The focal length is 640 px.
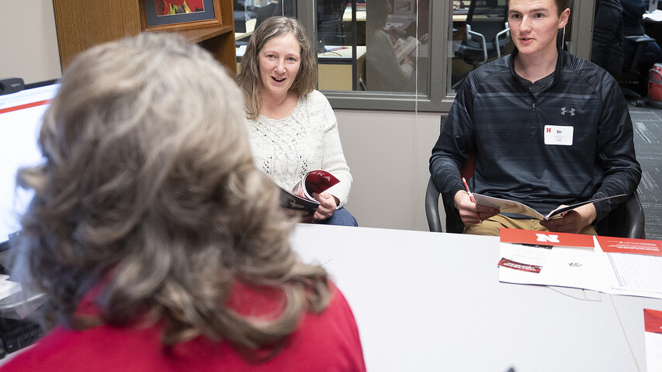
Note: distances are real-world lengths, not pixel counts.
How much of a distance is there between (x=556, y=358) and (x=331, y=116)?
1513mm

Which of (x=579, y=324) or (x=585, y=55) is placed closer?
(x=579, y=324)

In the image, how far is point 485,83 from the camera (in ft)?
7.52

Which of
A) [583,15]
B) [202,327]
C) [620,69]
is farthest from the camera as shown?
[620,69]

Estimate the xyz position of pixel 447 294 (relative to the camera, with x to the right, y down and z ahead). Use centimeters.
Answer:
(27, 25, 146)

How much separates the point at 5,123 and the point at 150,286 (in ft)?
3.07

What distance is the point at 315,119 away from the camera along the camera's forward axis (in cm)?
247

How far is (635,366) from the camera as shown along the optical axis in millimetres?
1173

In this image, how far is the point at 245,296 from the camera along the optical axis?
692mm

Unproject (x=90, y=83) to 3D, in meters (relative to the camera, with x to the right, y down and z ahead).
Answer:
(-0.24, -0.10, 0.66)

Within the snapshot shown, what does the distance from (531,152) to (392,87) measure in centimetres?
122

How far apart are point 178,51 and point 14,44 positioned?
1487 mm

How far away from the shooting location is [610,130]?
2.18 metres

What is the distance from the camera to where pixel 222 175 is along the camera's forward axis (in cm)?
66

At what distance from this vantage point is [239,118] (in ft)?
2.31

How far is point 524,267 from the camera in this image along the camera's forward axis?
155 centimetres

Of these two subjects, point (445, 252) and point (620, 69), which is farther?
point (620, 69)

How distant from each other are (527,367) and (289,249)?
2.20ft

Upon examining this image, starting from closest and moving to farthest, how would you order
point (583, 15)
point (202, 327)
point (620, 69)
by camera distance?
1. point (202, 327)
2. point (583, 15)
3. point (620, 69)

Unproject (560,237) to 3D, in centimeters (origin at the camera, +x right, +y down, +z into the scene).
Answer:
(62, 14, 169)

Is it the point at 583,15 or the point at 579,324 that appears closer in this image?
the point at 579,324

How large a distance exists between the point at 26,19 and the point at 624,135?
6.54 feet

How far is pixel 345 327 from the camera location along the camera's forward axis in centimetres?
77
